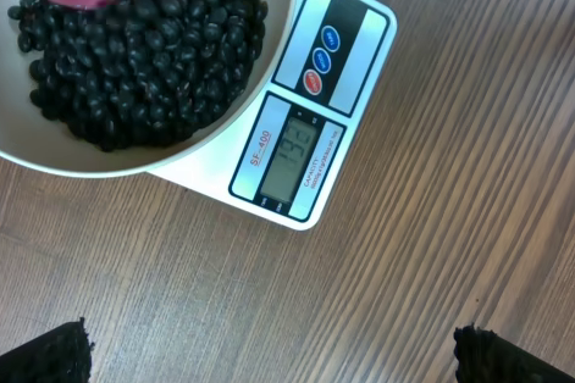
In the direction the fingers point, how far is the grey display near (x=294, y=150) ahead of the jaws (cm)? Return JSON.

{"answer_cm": 17}

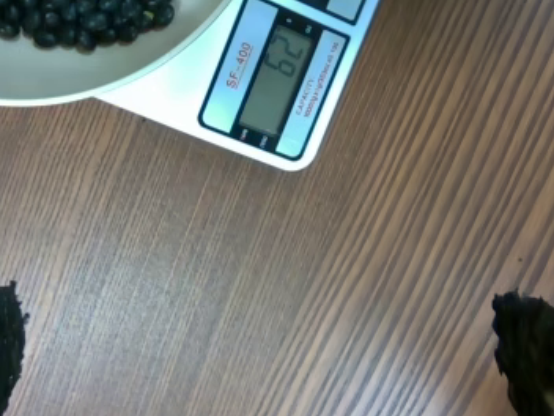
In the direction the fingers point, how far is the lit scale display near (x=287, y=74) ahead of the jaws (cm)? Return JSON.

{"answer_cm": 17}

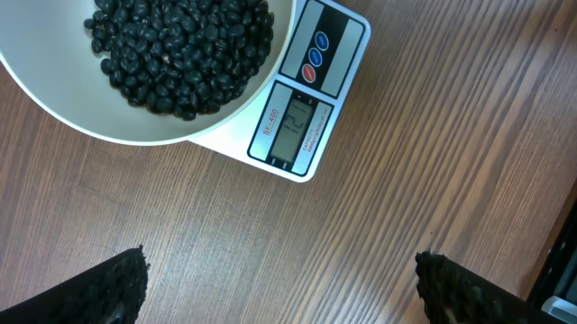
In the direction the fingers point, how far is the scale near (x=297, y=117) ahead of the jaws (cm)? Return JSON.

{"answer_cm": 17}

